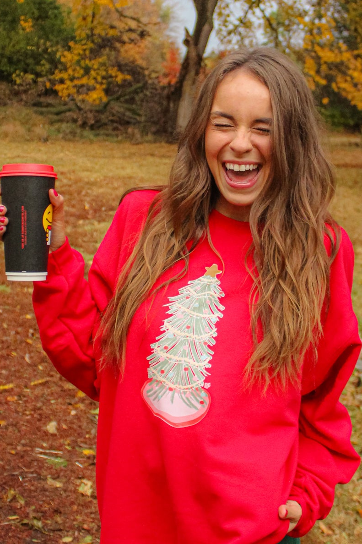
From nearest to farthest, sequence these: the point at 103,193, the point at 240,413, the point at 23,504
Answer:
the point at 240,413, the point at 23,504, the point at 103,193

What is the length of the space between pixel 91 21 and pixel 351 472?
16726mm

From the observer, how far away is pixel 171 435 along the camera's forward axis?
1.53 metres

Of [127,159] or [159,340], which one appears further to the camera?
[127,159]

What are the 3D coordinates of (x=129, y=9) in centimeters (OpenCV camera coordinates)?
(-222, -1129, 3190)

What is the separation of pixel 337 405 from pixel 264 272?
1.19 feet

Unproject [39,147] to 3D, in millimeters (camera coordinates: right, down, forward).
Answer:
(-3192, -2797, 17002)

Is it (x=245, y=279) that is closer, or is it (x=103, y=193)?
(x=245, y=279)

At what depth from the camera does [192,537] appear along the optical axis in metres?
1.54

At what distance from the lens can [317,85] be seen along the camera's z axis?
829 inches

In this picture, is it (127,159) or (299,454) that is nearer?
(299,454)

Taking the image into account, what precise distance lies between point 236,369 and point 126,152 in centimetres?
1712

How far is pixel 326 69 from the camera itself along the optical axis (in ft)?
61.4

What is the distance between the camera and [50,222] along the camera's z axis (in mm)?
1737

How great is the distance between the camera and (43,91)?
19496 millimetres

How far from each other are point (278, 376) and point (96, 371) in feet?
1.46

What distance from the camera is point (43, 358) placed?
5.57 metres

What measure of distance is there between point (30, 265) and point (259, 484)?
0.66m

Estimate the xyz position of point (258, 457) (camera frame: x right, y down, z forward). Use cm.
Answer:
(15, 36, 155)

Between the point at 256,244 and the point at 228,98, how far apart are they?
0.34 meters

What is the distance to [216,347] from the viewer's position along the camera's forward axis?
5.25 feet

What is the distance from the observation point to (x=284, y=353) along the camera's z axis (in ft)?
5.24

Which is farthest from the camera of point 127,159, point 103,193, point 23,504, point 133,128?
point 133,128
